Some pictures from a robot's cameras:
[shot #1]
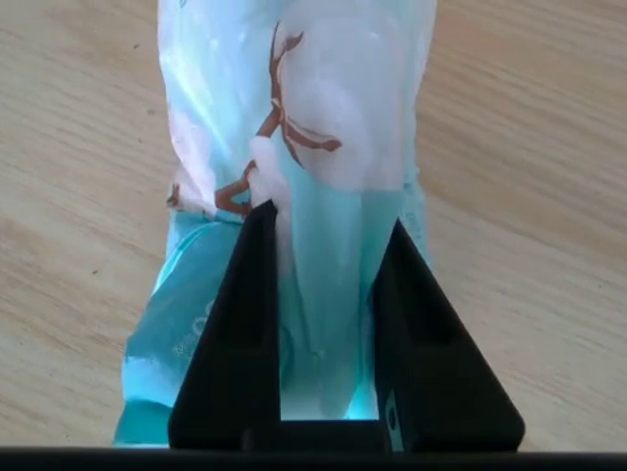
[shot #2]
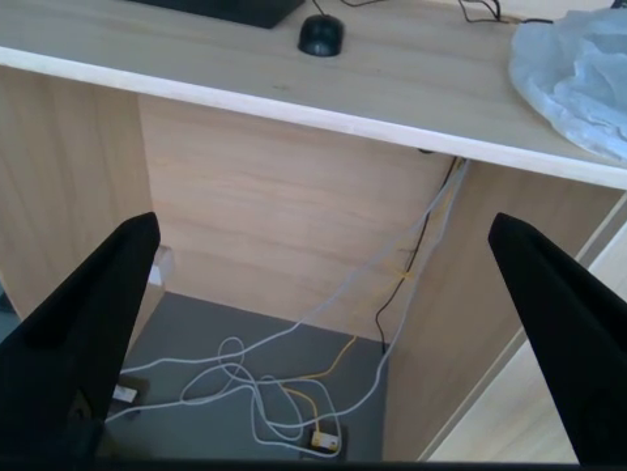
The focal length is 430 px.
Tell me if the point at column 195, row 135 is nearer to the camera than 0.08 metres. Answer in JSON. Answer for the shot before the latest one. {"answer": false}
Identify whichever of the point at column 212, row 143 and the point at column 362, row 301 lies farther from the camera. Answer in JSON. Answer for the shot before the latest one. {"answer": "point at column 212, row 143"}
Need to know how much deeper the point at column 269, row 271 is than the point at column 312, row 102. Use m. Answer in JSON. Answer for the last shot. {"answer_m": 0.806}
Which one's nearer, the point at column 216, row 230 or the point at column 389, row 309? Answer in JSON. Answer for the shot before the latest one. {"answer": "point at column 389, row 309"}
